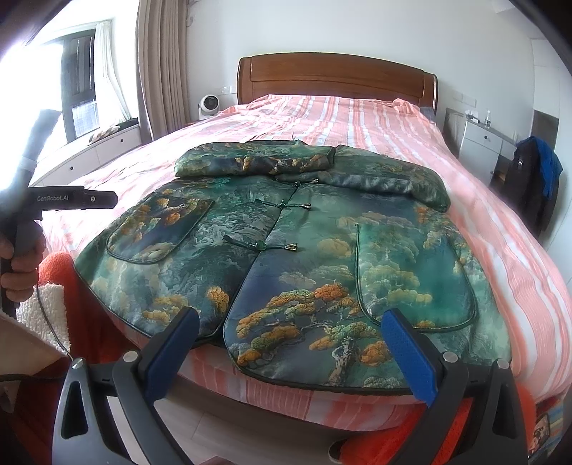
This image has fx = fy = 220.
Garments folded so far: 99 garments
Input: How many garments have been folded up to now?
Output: So far, 99 garments have been folded.
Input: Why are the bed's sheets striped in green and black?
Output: They're actually pink and white.
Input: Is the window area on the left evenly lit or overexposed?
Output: The window area on the left is overexposed and washed out to white.
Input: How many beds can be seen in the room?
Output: There is one bed in the room.
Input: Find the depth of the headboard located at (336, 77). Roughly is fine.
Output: roughly 143 cm
